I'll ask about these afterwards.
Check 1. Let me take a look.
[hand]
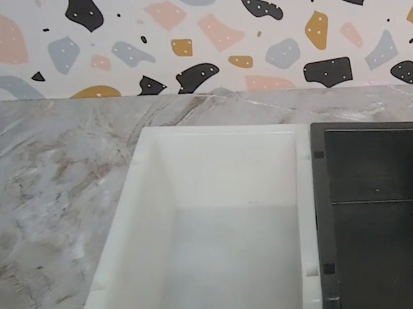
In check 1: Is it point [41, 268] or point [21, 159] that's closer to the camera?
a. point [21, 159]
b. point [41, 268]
b
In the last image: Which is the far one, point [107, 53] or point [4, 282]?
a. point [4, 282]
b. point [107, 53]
b
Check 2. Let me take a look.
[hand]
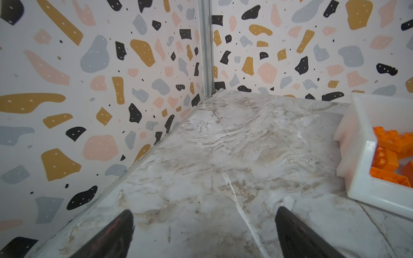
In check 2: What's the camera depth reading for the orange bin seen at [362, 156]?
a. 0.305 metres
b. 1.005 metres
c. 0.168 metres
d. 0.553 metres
c
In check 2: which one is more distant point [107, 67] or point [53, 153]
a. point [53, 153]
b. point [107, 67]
b
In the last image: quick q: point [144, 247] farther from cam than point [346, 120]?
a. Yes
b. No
b
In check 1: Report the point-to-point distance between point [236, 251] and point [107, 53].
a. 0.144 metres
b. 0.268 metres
b
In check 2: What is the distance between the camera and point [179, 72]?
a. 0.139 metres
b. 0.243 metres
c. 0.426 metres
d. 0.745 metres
c
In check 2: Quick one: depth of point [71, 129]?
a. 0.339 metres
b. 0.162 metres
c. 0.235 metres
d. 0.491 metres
c
